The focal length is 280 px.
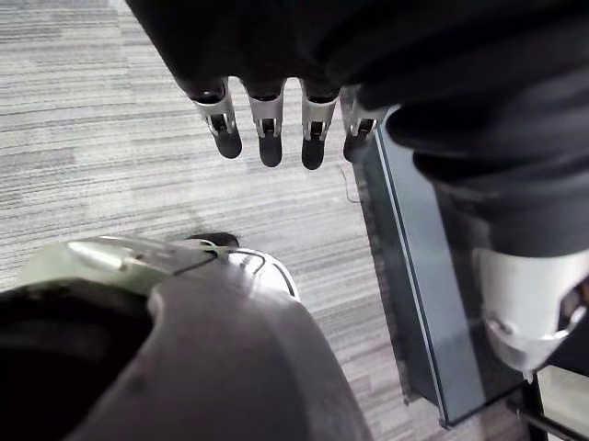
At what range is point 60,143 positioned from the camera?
1.694 ft

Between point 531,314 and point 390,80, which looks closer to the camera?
point 390,80

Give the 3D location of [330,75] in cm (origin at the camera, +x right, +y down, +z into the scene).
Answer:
(0.7, -4.0, 7.4)

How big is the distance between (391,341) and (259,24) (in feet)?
2.382

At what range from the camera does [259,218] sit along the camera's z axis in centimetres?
61.0

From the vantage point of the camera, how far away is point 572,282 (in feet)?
0.264

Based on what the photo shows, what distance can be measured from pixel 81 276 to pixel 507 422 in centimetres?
103.6

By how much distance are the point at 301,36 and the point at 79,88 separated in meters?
0.666

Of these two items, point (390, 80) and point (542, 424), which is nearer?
point (390, 80)

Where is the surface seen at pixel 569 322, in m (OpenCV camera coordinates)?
(0.088, 0.031, 0.092)

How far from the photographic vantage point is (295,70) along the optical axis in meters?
0.080

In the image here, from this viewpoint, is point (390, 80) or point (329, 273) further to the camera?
point (329, 273)

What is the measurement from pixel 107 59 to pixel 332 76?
0.677 m

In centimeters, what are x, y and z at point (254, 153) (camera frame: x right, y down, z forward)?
(-10.7, -16.3, 61.5)

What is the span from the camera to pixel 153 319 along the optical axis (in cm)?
11.5

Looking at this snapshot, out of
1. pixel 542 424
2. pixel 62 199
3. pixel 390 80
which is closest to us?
pixel 390 80

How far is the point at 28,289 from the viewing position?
5.19 inches

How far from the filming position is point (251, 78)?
0.085 meters

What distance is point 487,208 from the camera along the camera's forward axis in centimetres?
7.2

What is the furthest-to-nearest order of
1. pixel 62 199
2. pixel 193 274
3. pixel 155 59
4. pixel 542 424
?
pixel 542 424 > pixel 155 59 > pixel 62 199 > pixel 193 274

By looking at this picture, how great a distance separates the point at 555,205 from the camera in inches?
2.54

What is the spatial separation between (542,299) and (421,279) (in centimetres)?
55.5

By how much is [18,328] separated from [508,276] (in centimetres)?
18.7
